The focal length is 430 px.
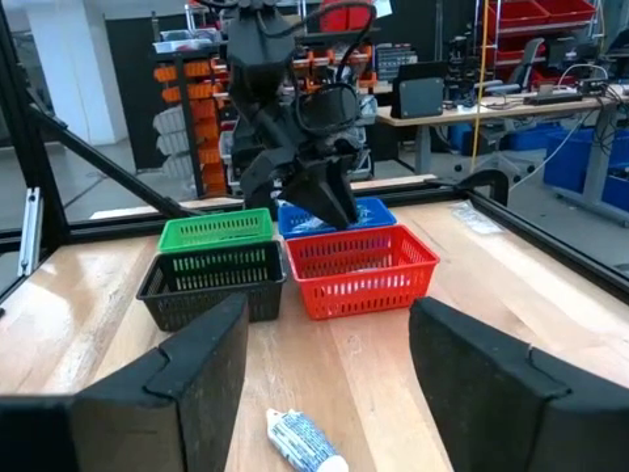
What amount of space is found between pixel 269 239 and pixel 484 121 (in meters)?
2.063

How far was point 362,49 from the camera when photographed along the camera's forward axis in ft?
7.043

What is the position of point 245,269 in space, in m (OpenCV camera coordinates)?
(-0.086, 0.042, 0.525)

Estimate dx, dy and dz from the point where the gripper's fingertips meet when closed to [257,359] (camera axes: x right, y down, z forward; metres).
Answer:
(-0.057, 0.098, 0.288)

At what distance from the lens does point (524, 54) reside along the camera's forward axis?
343.5 centimetres

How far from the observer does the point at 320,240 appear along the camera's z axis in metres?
0.523

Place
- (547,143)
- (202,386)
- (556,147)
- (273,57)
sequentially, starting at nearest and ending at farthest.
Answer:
1. (202,386)
2. (273,57)
3. (556,147)
4. (547,143)

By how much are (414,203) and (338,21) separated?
170.0 centimetres

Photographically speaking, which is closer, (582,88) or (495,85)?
(582,88)

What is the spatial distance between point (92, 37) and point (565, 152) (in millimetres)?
4516

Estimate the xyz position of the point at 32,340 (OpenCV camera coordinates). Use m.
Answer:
(-0.313, 0.116, 0.447)

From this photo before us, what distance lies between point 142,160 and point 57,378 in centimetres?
406.1

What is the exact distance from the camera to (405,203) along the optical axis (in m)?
0.769

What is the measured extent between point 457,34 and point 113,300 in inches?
186.28

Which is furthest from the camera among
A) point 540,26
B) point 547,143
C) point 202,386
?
point 540,26

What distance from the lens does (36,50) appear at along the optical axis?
4300 mm

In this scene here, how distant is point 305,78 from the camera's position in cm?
216.0

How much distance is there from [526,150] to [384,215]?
3662 mm

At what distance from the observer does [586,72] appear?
2.831m

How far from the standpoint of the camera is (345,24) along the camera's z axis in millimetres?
2071

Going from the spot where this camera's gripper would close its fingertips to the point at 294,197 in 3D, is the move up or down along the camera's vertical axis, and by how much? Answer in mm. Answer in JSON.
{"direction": "up", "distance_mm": 60}

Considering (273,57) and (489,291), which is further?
(489,291)

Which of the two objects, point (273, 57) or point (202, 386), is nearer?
point (202, 386)

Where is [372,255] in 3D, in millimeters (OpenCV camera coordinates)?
(73, 24, 544)

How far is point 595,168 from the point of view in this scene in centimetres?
282.4

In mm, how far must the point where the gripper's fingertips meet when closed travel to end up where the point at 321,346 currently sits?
314

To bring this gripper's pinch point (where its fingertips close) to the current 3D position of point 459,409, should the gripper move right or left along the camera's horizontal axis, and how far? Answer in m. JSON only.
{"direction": "right", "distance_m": 0.024}
